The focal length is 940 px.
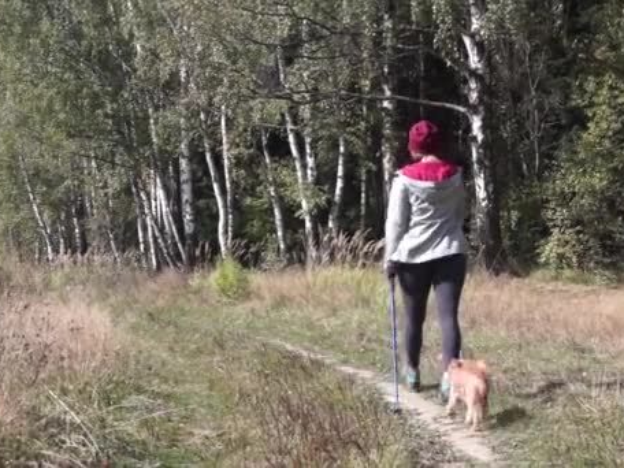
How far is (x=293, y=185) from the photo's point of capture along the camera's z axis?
88.3 ft

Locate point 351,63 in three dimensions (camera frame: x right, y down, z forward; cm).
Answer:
(80, -350, 1930)

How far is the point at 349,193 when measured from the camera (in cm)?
3281

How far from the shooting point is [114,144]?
26711mm

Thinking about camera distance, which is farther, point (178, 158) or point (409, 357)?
point (178, 158)

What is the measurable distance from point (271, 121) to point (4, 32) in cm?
980

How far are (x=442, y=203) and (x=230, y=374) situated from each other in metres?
2.39

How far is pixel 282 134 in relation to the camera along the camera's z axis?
29921mm

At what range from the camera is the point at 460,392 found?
5869mm

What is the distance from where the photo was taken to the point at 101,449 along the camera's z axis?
503 cm

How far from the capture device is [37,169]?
32517 mm

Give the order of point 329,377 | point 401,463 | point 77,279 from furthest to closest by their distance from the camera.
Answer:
point 77,279 → point 329,377 → point 401,463

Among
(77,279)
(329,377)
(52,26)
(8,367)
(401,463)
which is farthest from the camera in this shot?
(52,26)

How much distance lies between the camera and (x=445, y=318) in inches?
250

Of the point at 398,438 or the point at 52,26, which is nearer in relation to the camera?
the point at 398,438

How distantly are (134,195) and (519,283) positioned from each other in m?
17.3

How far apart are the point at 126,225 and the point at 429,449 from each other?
33878 millimetres

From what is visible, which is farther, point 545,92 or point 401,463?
point 545,92

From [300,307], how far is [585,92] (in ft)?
38.9

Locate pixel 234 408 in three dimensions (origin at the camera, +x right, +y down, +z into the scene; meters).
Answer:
(-0.52, 1.17, 6.30)

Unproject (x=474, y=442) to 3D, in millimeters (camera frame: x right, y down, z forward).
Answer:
(959, 1235, 5564)

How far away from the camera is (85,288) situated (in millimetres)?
15252

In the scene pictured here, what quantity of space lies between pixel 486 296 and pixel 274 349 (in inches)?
191
